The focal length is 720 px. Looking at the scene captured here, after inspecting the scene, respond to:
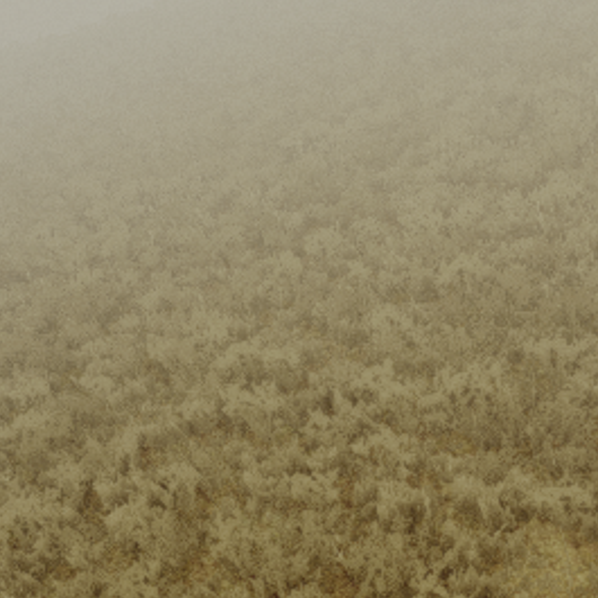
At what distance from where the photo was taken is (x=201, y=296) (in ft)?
30.8

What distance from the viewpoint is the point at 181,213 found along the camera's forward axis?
11.9m

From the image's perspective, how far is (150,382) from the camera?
330 inches

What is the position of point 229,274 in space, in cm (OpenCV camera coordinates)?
(-105, -35, 1034)

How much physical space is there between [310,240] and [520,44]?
8052 mm

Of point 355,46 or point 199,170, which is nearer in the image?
point 199,170

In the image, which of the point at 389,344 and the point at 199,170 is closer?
the point at 389,344

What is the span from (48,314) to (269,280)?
349cm

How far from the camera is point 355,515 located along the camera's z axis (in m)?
6.28

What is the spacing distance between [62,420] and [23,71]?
2443 centimetres

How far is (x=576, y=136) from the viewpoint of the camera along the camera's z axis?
1048 centimetres

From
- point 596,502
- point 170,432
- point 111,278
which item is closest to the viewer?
point 596,502

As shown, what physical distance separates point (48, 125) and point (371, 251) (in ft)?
43.9

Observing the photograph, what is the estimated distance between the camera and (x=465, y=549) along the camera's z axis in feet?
18.0

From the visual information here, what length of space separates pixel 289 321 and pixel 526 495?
3875 mm

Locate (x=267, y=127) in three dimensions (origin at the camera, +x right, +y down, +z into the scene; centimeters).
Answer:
(-67, -328, 1395)

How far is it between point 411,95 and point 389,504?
1028cm

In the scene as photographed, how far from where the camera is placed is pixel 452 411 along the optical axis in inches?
260

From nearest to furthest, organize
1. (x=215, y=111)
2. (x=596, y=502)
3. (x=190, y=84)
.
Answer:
(x=596, y=502) → (x=215, y=111) → (x=190, y=84)

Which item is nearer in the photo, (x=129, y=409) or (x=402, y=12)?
(x=129, y=409)

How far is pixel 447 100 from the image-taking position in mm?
13888

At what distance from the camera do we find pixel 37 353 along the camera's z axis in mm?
8995

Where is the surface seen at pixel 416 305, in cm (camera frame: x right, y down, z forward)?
(126, 8, 819)
